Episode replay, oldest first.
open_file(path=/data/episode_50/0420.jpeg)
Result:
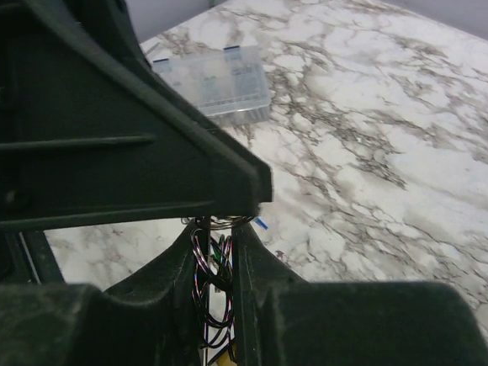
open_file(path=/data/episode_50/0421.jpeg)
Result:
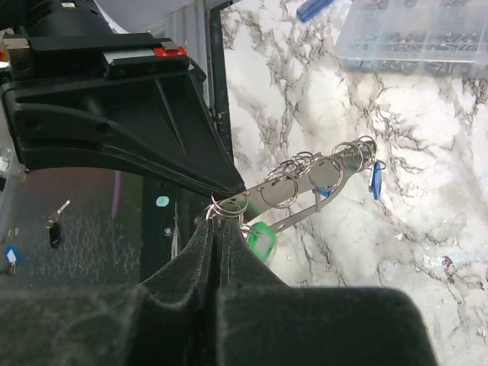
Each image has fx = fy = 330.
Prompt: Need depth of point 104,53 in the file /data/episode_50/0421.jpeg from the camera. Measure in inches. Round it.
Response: ~7 inches

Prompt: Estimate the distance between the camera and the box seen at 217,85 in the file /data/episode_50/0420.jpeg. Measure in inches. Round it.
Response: ~19 inches

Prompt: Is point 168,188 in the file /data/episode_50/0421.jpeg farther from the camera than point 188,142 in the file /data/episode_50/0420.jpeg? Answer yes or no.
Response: yes

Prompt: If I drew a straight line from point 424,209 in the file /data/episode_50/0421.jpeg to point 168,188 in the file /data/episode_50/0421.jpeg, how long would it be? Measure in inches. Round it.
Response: ~13 inches

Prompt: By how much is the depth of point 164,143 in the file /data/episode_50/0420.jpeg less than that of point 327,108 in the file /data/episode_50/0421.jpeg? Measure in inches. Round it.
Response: 13 inches

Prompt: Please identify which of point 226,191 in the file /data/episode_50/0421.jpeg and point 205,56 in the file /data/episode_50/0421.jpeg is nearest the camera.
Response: point 226,191 in the file /data/episode_50/0421.jpeg

